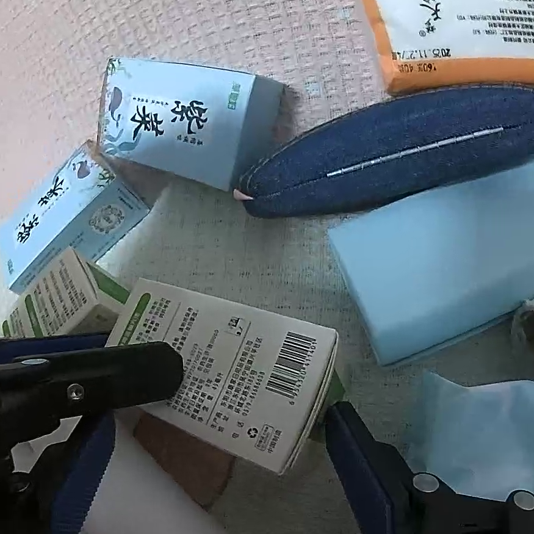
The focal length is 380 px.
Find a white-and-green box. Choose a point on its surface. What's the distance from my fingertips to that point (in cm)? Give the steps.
Where the fingertips would meet: at (217, 405), depth: about 12.9 cm
White-and-green box: at (227, 376), depth: about 11.1 cm
Forward = object depth - fingertip depth = 11.1 - 12.9 = -1.8 cm
Right of the fingertips: about 0.3 cm
Down from the fingertips: about -1.4 cm
Total distance = sqrt(forward^2 + right^2 + down^2) = sqrt((-1.8)^2 + 0.3^2 + (-1.4)^2) = 2.3 cm
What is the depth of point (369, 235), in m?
0.135
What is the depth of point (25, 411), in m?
0.078
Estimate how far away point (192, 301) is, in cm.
12.7
